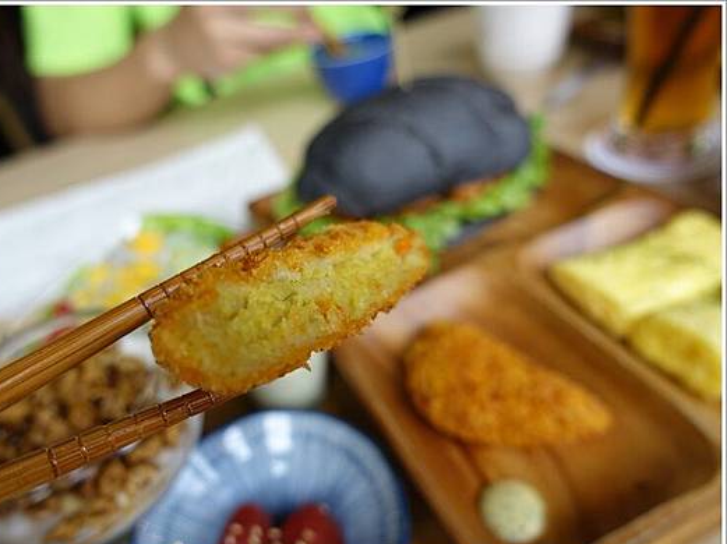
Query: The white paper at (90, 228) — depth in millimetres? Number only.
Result: 484
Query: am i right that the wooden chopstick at (41, 467) is further from camera than the burger at (423, 159)
Write 1 for yes and 0 for no.
Result: 0
Query: What's the z-distance of the fried croquette at (285, 303) from the camera in millimetres? Number only.
Result: 212
Query: Estimate the camera's range to point (670, 293). Measure in millimetres. Number only.
Result: 342
Query: Point (74, 102) is how far from the camera in millimetres? Number only.
Result: 587
Query: In the actual world, the wooden chopstick at (41, 467) is how far from the fried croquette at (285, 303) in millimetres? Number only.
Result: 77
Query: I need the actual distance from the burger at (423, 159) to point (670, 293), not the on-screen one. Measure in millimetres. Number only.
Result: 132
